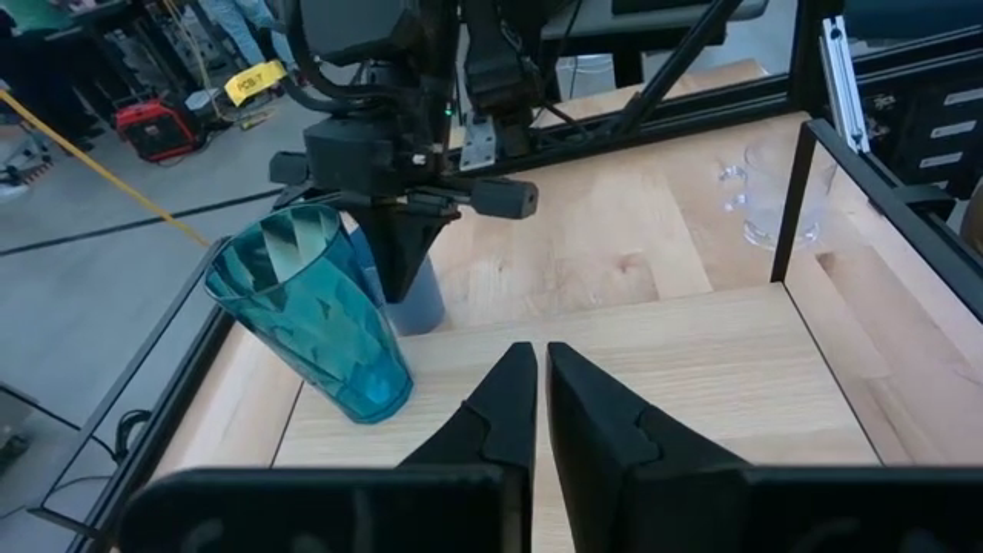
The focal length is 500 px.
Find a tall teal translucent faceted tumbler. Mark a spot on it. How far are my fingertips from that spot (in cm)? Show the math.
Where the fingertips would meet: pixel (541, 369), depth ≈ 11.0 cm
Tall teal translucent faceted tumbler: pixel (315, 314), depth ≈ 29.9 cm
Ahead = object depth - fingertip depth = 29.9 - 11.0 = 18.9 cm
Right of the fingertips ≈ -11.8 cm
Down from the fingertips ≈ 0.0 cm
Straight-line distance = √(ahead² + right² + down²) = √(18.9² + (-11.8)² + 0.0²) = 22.3 cm
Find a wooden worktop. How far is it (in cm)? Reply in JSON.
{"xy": [616, 231], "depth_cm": 54.1}
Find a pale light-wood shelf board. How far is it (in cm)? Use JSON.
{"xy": [675, 383], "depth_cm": 34.3}
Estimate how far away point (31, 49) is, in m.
3.781
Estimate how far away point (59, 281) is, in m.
2.824
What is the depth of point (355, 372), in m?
0.344
